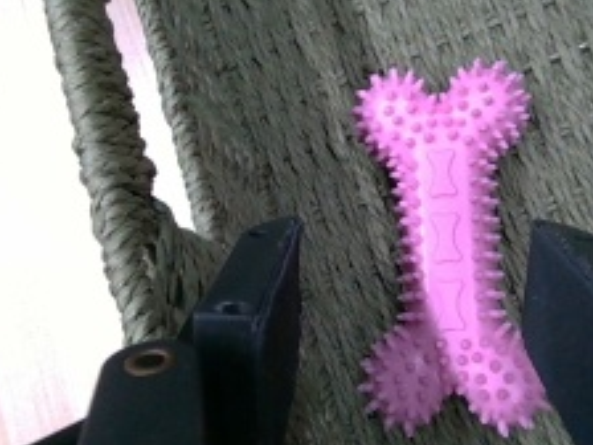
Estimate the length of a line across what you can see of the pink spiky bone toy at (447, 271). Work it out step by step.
Real span ≈ 9.3 cm
Opposite edges: (437, 93), (455, 392)
Span in the image = √((455 - 437)² + (392 - 93)²) = 300 px
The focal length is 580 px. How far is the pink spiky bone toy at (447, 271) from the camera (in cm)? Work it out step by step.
Distance from the camera = focal length · real span / span in the image = 580 · 9.3 / 300 = 18.0 cm
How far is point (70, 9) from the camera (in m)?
0.108
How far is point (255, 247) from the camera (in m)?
0.090
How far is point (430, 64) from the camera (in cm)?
21.4
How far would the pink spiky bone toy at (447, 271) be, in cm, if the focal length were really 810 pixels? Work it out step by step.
Distance from the camera = focal length · real span / span in the image = 810 · 9.3 / 300 = 25.1 cm
